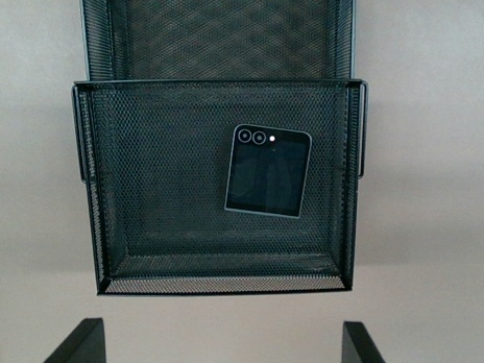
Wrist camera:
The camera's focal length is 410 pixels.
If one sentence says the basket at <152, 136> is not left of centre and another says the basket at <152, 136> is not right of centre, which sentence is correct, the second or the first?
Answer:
the second
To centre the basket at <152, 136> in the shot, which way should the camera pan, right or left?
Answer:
left
